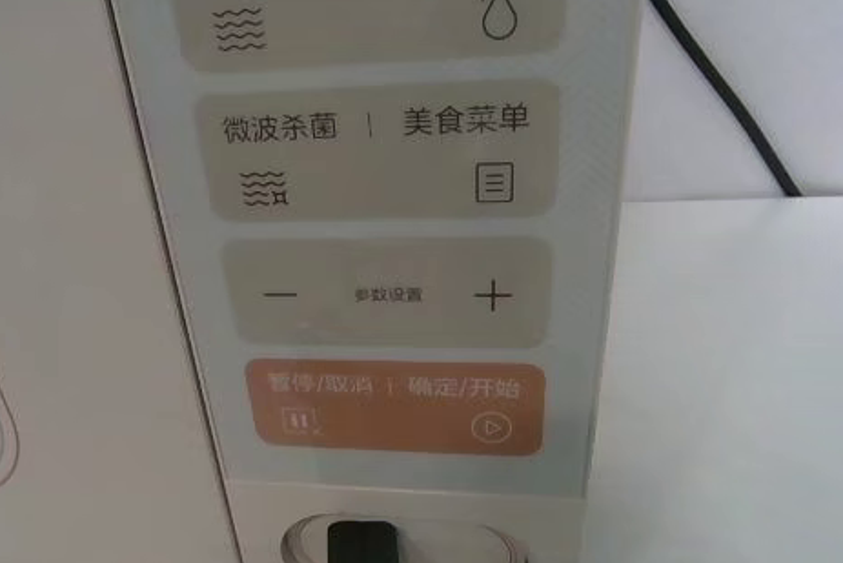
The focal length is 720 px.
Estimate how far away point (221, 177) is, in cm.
12.5
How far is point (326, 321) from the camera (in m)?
0.14
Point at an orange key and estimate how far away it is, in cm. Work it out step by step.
Pixel: (396, 405)
Endpoints: (251, 404), (544, 410)
Span in pixels = sqrt((544 - 251)^2 + (410 - 404)^2) = 293 px
Actual span: about 5.9 cm
Depth = focal length * actual span / span in pixels = 720 * 5.9 / 293 = 14.5 cm
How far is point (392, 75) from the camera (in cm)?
11.1
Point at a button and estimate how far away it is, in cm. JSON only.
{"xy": [461, 560], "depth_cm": 16.5}
